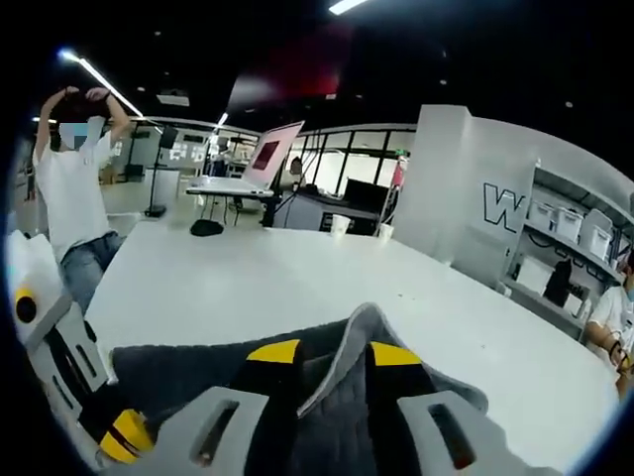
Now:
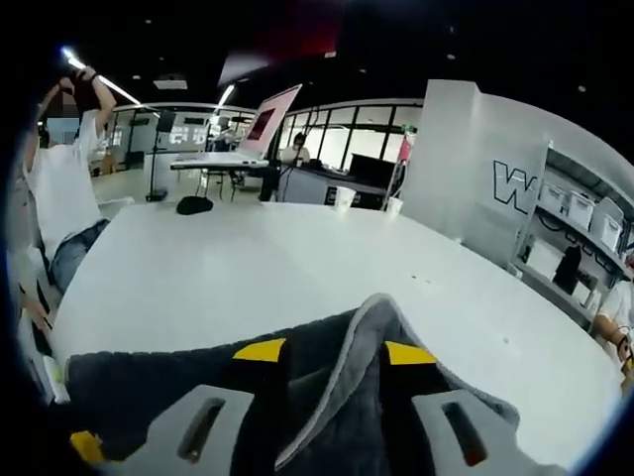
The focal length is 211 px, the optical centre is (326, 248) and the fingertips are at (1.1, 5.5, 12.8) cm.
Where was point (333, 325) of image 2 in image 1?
[333, 329]
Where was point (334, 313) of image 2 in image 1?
[335, 320]
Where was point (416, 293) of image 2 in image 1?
[403, 308]
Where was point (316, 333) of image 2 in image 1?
[321, 335]
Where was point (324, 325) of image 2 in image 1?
[327, 329]
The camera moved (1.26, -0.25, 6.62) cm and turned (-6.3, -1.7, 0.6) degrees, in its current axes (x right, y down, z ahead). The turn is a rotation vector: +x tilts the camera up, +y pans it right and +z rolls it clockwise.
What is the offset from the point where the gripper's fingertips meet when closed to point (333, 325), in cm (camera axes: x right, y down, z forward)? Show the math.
Match in image 1: (333, 329)
Lens distortion: too large to triangulate
Depth ≈ 21.0 cm
Right of the camera ≈ 0.7 cm
Down from the camera ≈ 8.1 cm
Offset = (right, down, depth) - fingertips = (0.7, 8.1, 21.0) - (1.1, 5.5, 12.8) = (-0.4, 2.6, 8.2) cm
Would closing now pinch that exact spot? no
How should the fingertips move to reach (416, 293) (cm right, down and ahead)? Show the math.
Match in image 1: (403, 308)
Lens distortion: too large to triangulate
Depth ≈ 33.7 cm
Right of the camera ≈ 15.6 cm
Down from the camera ≈ 7.7 cm
Offset = (right, down, depth) - fingertips = (15.6, 7.7, 33.7) - (1.1, 5.5, 12.8) = (14.5, 2.2, 20.9) cm
Would closing now pinch that exact spot? no
